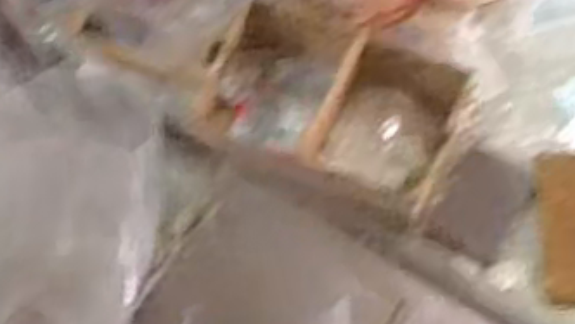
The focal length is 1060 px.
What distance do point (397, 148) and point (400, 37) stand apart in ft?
0.31

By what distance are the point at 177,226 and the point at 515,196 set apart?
254 millimetres

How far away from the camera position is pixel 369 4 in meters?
0.78

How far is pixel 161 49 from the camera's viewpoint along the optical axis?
0.85 meters

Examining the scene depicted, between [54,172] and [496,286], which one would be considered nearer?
[496,286]

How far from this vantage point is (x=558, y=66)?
2.623 feet

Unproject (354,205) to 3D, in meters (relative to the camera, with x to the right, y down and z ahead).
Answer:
(0.047, 0.030, 0.746)

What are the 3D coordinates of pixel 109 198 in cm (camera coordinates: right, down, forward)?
(-13.3, 2.7, 80.6)

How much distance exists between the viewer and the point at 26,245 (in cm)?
81.1

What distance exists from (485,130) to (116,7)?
1.006ft

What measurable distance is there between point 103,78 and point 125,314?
178 millimetres

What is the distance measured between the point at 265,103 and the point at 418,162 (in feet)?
0.41

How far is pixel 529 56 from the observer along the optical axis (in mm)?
802

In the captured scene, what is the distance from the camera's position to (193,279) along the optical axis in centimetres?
119.8

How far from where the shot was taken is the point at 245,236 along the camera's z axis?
1.18 metres

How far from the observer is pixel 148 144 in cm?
80.7

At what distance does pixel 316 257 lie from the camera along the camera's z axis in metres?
1.12

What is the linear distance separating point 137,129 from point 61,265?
11.7cm

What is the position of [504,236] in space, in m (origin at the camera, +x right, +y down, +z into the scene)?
(0.156, 0.053, 0.755)
